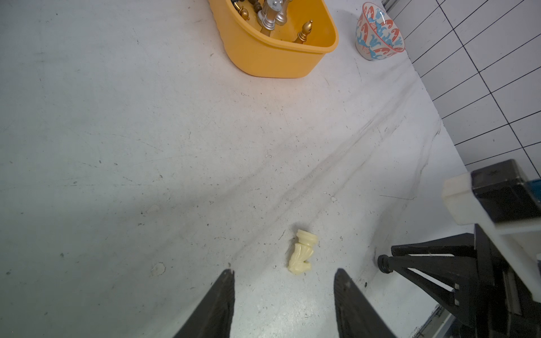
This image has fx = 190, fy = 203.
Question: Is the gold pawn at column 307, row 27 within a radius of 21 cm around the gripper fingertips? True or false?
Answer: false

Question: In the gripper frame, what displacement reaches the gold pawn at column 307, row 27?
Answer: right 3.9 cm / up 13.5 cm / forward 26.2 cm

